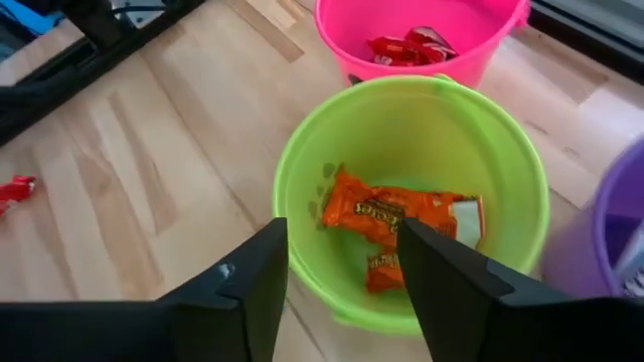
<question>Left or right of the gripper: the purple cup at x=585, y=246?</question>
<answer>Right</answer>
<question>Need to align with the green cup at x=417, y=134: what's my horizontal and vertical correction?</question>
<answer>Right: 2.4 in and up: 0.1 in</answer>
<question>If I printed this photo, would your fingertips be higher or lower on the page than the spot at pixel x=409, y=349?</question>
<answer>Higher</answer>
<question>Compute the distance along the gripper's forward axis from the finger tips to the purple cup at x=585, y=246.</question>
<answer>1.6 in</answer>
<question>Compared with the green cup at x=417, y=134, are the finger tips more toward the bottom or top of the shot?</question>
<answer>Bottom</answer>
